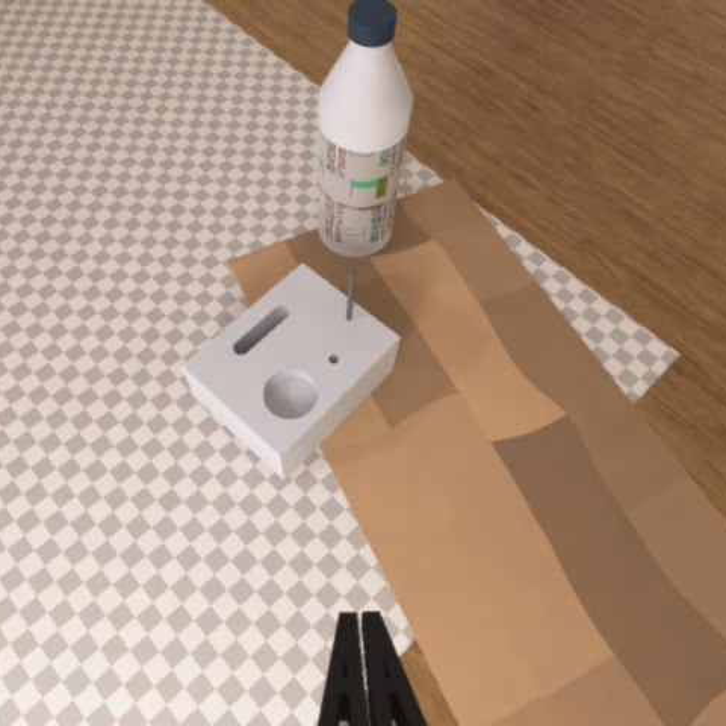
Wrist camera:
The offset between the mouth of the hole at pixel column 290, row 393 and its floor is 1.1 cm.
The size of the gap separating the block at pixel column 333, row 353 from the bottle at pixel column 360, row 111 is 5.8 cm.
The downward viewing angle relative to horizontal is 62°.
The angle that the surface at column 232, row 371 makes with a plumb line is 90°.
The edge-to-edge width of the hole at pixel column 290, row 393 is 3.7 cm.
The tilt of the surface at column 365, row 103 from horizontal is 63°.
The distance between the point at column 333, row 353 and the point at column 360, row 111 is 16.2 cm.
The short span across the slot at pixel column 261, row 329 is 1.2 cm.
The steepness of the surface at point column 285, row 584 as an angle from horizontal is 0°.
